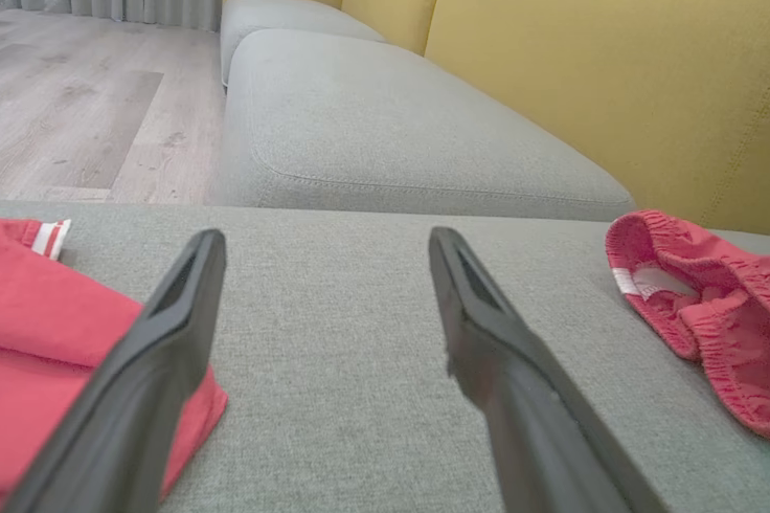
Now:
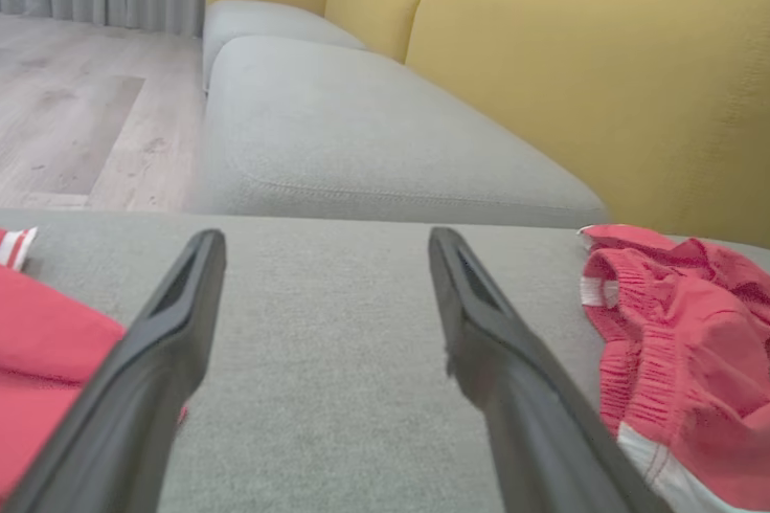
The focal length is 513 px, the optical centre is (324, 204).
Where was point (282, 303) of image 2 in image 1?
[317, 294]
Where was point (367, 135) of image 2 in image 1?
[391, 127]
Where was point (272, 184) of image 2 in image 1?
[297, 177]
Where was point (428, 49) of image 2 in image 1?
[448, 41]
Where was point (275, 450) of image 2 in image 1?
[318, 442]
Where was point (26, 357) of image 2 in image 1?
[68, 347]
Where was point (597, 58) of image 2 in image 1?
[625, 47]
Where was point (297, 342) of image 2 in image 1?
[334, 334]
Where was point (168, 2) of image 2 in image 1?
out of view
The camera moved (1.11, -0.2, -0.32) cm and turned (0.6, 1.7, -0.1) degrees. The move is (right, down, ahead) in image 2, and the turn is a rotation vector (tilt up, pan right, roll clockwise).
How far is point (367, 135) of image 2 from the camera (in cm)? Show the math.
In image 1: (391, 127)
Lens distortion: small
Corrected for the turn = (391, 127) rotated by (-0.6, -1.7, 0.1) degrees = (376, 133)
Parallax in x = 376 - 367 = 9 px, too small to triangulate
Estimated depth ≈ 71.6 cm
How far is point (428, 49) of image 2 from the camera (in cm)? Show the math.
In image 1: (448, 41)
Lens distortion: small
Corrected for the turn = (448, 41) rotated by (-0.6, -1.7, 0.1) degrees = (432, 48)
Parallax in x = 432 - 428 = 4 px, too small to triangulate
Estimated depth ≈ 149.7 cm
